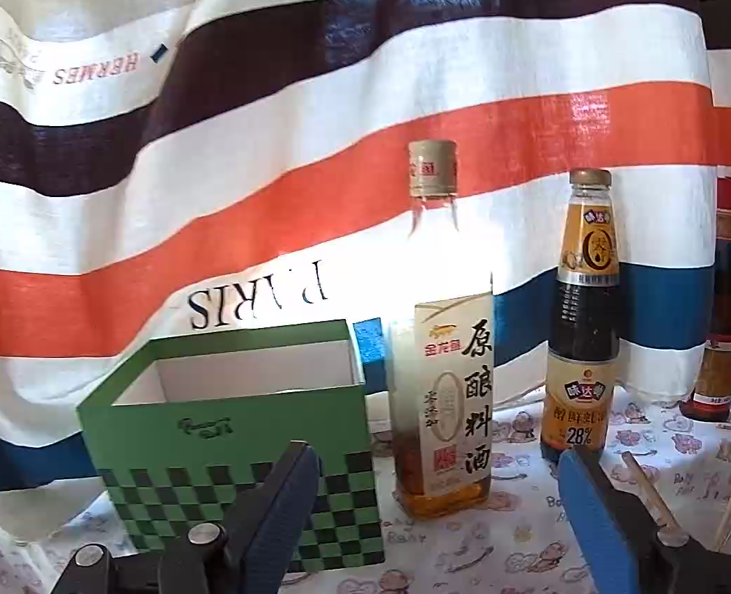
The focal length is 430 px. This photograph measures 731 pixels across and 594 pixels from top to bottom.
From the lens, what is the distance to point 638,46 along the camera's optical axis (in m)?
0.223

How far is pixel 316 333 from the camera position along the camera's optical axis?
321 mm

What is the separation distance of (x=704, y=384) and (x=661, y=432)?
0.072 metres

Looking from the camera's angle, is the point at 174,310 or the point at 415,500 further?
the point at 174,310

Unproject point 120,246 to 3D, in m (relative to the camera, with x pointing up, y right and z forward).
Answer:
(0.037, -0.164, 0.250)

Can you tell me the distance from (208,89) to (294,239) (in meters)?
0.130

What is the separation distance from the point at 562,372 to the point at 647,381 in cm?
7.4

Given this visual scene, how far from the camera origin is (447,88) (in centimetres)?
26.4

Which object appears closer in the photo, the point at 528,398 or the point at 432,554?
the point at 432,554

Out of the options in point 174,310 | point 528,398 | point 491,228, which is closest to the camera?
point 491,228

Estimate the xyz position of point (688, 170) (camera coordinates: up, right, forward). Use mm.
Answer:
(96, 219, 228)

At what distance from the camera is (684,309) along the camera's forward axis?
0.251 meters

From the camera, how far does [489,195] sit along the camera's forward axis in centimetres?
28.6

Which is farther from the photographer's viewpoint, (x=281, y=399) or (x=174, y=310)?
(x=174, y=310)

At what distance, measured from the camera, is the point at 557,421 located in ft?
1.013

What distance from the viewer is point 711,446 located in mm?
283

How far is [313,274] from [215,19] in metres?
0.191

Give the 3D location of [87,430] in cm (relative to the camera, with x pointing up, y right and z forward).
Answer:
(-7.1, -16.5, 20.2)

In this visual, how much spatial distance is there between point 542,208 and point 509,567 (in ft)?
0.930

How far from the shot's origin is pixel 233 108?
0.801ft

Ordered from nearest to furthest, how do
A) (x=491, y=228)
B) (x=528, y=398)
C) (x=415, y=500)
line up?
(x=415, y=500), (x=491, y=228), (x=528, y=398)

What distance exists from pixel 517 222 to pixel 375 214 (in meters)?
0.103

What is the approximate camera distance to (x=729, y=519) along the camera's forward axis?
9.44 inches
